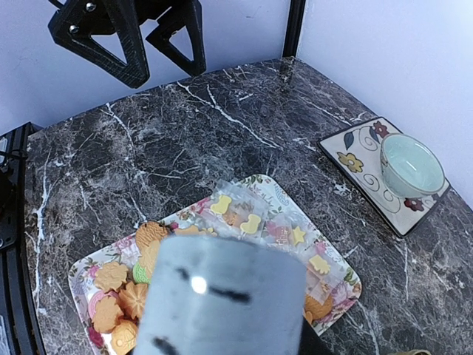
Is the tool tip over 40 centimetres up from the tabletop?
no

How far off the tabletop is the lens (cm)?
28.5 centimetres

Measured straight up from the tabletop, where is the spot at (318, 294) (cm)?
1.7 centimetres

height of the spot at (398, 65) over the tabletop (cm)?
12.1 centimetres

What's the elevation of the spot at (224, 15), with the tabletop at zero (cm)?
12.1 centimetres

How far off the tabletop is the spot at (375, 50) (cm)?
12.3 centimetres

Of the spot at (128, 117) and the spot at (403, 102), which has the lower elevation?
the spot at (128, 117)

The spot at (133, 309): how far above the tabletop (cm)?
1.7 centimetres

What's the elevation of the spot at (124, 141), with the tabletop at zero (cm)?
0.0 centimetres

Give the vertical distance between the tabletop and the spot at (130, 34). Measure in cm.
23.6 centimetres

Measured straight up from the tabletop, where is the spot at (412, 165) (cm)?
4.8 centimetres

